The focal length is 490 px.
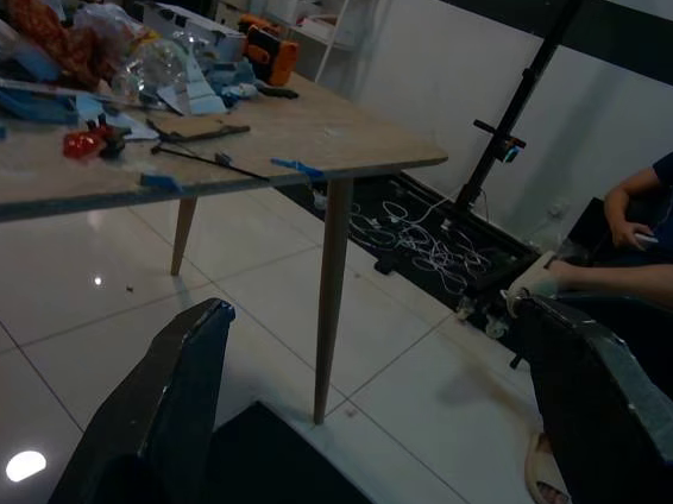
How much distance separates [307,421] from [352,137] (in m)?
0.662

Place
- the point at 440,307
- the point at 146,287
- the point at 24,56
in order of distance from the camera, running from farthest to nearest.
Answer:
1. the point at 440,307
2. the point at 146,287
3. the point at 24,56

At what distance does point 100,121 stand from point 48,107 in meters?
0.046

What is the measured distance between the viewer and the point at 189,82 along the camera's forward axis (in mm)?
597

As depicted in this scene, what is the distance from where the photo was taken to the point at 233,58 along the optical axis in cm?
85.5

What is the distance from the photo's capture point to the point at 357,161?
661 millimetres

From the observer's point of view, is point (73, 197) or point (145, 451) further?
point (73, 197)

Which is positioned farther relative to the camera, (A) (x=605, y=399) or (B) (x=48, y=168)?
(B) (x=48, y=168)

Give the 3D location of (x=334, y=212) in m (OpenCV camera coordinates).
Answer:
(-0.003, -0.071, 0.859)

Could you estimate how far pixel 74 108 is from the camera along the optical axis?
18.64 inches

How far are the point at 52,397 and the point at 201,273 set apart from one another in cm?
51.6

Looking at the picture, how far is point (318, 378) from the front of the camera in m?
1.027

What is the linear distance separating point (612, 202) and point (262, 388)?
1.207 meters

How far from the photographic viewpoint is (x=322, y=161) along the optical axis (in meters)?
0.614

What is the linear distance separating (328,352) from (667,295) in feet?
2.496

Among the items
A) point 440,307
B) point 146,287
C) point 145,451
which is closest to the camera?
point 145,451

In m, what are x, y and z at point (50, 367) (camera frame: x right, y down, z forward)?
(-0.584, 0.237, 0.988)

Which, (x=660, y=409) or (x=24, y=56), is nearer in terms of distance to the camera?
(x=660, y=409)

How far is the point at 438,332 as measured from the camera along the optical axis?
1542 mm

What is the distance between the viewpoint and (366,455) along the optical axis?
3.511ft

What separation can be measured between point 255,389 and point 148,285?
0.408m

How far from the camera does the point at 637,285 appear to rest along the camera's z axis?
42.67 inches

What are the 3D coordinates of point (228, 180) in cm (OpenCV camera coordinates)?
(-10.6, -7.1, 47.7)
